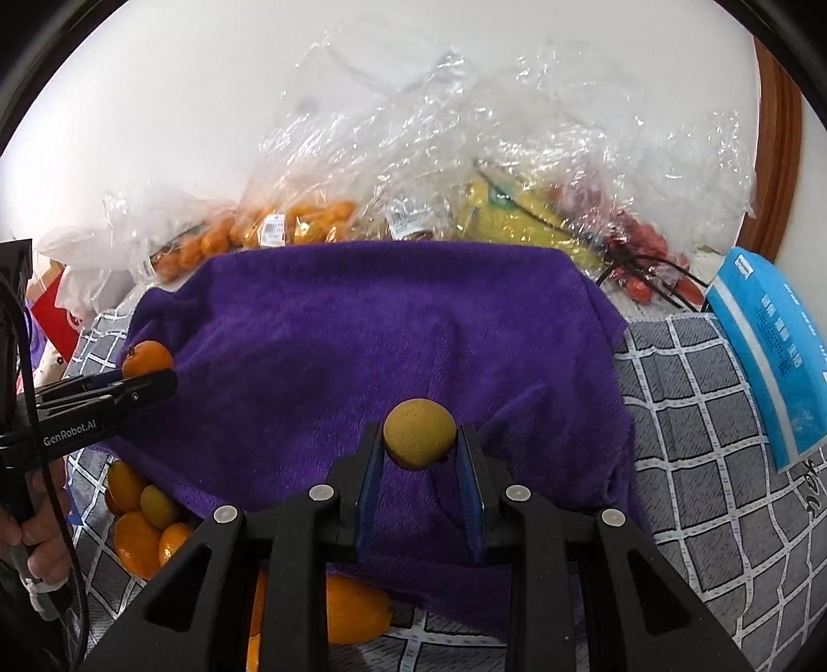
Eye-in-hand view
[request] Judging from the image, how far is the orange at <357, 607> from the small yellow-green fruit at <420, 432>?
[reply] About 7.0 cm
[request] Width of the small yellow-green fruit at <420, 432> please.
[reply] About 2.6 cm
[request] What's farther from the viewpoint: the purple towel at <294, 346> or the small yellow-green fruit at <420, 432>?
[reply] The purple towel
[request] What distance separates the orange at <357, 607> from the camera?
[reply] About 8.3 cm
